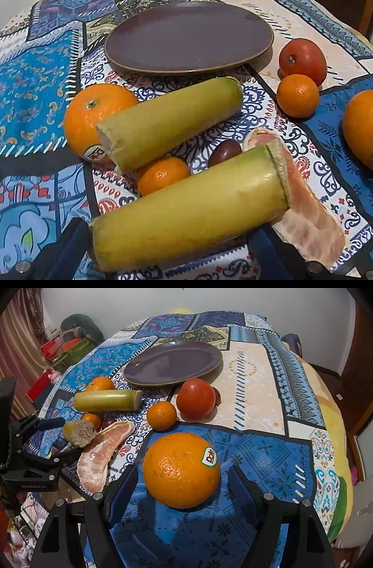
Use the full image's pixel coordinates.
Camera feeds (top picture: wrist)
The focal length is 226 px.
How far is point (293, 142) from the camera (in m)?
0.15
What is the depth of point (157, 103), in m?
0.13
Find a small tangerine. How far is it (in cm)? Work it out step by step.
Position in the image: (163, 175)
Edges: (136, 184), (185, 162)
Span in the image = √((185 − 136)² + (184 − 162)²) = 54 px
Physical span ≈ 3.2 cm
Distance = focal length × physical span / span in the image = 226 × 3.2 / 54 = 13.4 cm
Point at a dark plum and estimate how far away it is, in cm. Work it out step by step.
Position in the image: (225, 150)
Edges: (209, 158), (239, 143)
Span in the image = √((239 − 209)² + (158 − 143)²) = 34 px
Physical span ≈ 2.3 cm
Distance = focal length × physical span / span in the image = 226 × 2.3 / 34 = 15.3 cm
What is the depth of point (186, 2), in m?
0.27
